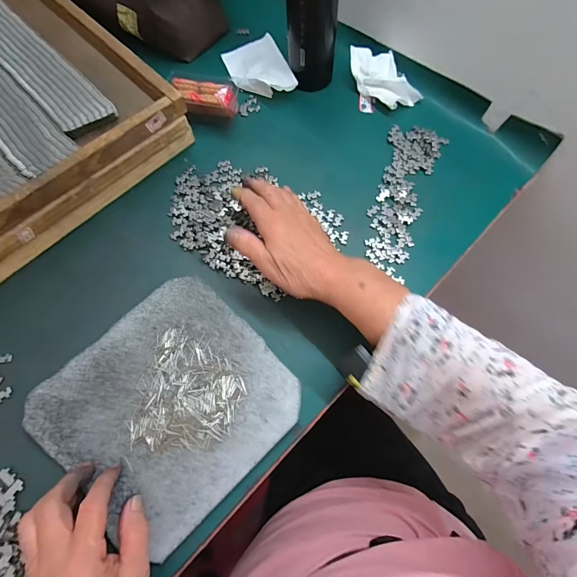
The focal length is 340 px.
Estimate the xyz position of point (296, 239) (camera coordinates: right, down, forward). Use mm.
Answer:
(8, -47, 326)

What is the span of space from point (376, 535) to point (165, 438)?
210 millimetres

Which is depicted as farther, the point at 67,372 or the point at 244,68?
the point at 244,68

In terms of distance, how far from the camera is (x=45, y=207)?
1.228ft

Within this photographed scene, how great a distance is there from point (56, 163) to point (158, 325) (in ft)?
0.675

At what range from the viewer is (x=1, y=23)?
0.453 metres

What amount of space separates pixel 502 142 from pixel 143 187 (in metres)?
0.478

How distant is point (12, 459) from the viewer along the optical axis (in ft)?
1.104

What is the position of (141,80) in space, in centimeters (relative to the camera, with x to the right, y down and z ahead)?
(-18.5, -26.1, 42.9)

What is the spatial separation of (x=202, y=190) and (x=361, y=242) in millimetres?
213

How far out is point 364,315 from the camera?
305mm

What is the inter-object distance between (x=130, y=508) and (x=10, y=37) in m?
0.586

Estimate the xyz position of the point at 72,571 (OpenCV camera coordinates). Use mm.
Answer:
(-156, 204, 246)

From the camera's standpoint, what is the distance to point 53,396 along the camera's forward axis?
34.4 centimetres

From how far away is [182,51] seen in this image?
51.9 centimetres

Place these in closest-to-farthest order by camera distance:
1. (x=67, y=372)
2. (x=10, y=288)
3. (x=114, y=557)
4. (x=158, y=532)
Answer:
(x=114, y=557), (x=158, y=532), (x=67, y=372), (x=10, y=288)

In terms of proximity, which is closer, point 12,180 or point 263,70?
point 12,180

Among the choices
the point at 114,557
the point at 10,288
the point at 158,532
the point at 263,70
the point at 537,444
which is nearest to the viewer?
the point at 537,444

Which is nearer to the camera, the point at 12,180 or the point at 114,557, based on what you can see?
the point at 114,557

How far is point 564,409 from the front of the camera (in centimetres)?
23.4

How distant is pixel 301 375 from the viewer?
354 mm

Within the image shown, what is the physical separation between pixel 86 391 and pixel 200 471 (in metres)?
0.145

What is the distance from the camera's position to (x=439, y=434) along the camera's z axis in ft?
0.945
